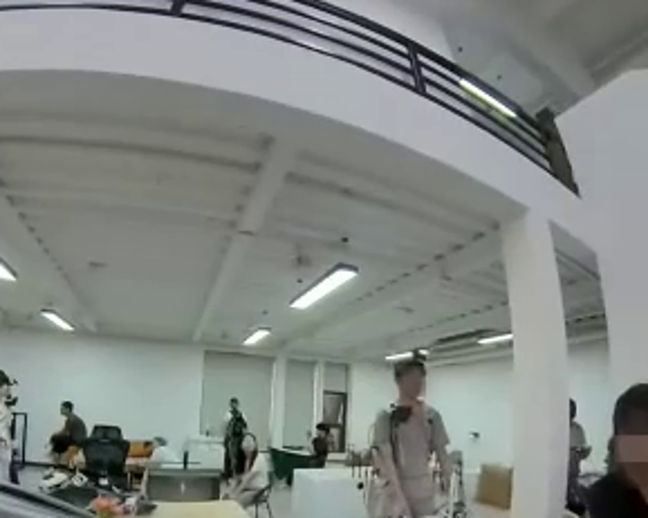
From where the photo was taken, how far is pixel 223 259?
10.504ft

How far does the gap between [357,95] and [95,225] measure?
2.27m

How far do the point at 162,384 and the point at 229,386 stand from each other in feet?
3.42

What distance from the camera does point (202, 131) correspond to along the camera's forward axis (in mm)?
1908

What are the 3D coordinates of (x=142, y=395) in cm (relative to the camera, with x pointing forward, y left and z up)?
(421.7, 266.7, -190.1)

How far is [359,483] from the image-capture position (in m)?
3.65

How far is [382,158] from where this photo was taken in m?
1.82

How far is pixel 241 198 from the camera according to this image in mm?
2464

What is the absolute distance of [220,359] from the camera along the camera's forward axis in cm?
480.9

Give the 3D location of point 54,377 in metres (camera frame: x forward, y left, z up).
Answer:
(3.793, 3.932, -1.508)

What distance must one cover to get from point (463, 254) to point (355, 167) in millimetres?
1423

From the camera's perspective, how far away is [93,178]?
2.08 metres

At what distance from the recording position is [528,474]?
1.52m

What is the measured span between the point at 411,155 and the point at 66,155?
2025 mm

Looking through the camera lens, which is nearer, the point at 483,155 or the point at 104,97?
the point at 104,97

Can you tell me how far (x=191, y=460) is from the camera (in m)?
2.83

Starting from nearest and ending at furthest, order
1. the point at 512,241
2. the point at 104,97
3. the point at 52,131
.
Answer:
the point at 104,97 < the point at 52,131 < the point at 512,241

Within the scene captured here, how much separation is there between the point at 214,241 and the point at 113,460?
2.25m

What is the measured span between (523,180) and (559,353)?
1.10 meters

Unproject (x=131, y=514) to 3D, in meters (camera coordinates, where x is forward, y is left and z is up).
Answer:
(1.298, 1.051, -1.358)

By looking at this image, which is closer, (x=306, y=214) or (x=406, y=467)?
(x=406, y=467)

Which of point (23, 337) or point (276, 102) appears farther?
point (23, 337)

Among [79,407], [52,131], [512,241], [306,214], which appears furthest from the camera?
[79,407]
